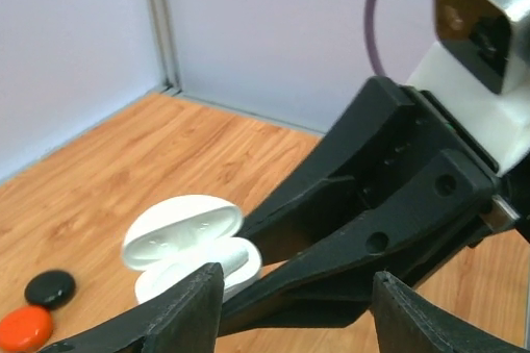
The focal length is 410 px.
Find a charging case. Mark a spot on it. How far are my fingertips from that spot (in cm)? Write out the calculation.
Where the fingertips would meet: pixel (294, 276), depth ~ 14.9 cm
Charging case: pixel (184, 232), depth ~ 15.1 cm
Ahead = object depth - fingertip depth = 15.1 - 14.9 = 0.2 cm
Right of the fingertips ~ -4.1 cm
Down from the fingertips ~ -1.6 cm
Total distance = sqrt(ahead**2 + right**2 + down**2) = sqrt(0.2**2 + (-4.1)**2 + (-1.6)**2) = 4.4 cm
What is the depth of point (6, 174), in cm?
60.9
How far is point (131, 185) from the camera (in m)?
0.59
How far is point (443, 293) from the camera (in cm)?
46.3
